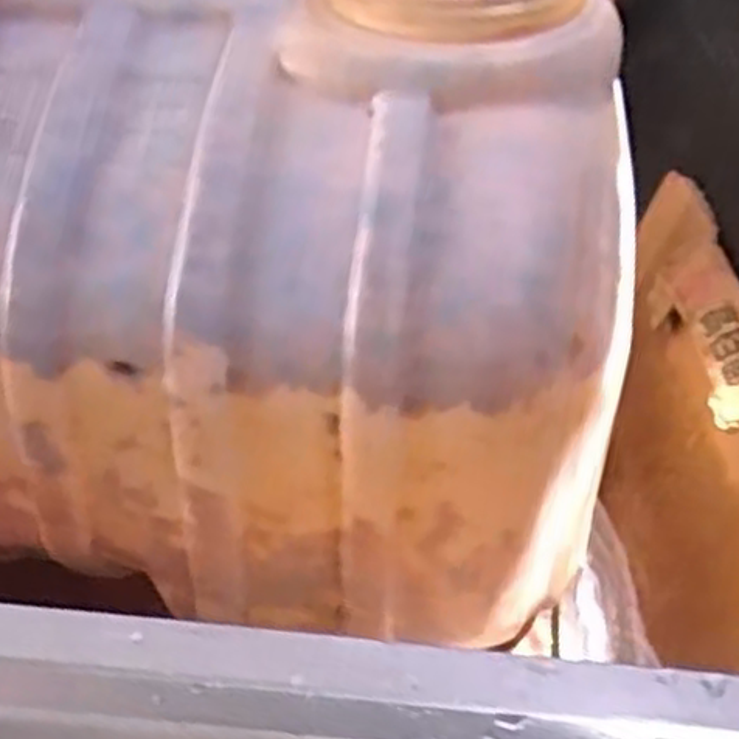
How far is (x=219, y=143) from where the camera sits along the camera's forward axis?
83.7 cm

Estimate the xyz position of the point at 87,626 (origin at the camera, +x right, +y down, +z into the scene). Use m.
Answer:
(-0.133, 0.122, 0.463)

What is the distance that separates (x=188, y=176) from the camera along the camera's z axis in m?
0.81

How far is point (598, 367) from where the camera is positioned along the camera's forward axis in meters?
0.85

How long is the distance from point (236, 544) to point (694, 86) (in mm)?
1118

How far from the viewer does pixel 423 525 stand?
88.8 cm

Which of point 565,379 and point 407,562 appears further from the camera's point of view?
point 407,562

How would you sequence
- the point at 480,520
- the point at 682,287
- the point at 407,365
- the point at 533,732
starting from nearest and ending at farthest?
the point at 533,732 < the point at 407,365 < the point at 480,520 < the point at 682,287

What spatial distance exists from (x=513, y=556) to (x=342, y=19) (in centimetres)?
51.6

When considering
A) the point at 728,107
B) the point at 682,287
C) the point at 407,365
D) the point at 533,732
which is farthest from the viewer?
the point at 728,107

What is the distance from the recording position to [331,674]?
1.481 feet

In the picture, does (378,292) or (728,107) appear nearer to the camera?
(378,292)

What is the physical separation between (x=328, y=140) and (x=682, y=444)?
64.4 centimetres

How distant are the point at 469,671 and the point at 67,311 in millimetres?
505

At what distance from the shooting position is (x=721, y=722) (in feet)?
1.47

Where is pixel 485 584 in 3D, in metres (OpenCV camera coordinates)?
(0.106, 0.199, 0.938)

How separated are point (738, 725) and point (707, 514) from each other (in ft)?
2.56

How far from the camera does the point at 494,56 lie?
0.87 meters

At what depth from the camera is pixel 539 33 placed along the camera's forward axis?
897 millimetres

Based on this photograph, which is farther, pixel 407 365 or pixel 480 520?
pixel 480 520

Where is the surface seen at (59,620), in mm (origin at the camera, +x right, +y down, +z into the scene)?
(-147, 119, 464)

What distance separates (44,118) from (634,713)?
70.2 cm

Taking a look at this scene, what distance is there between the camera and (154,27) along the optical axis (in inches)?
37.01
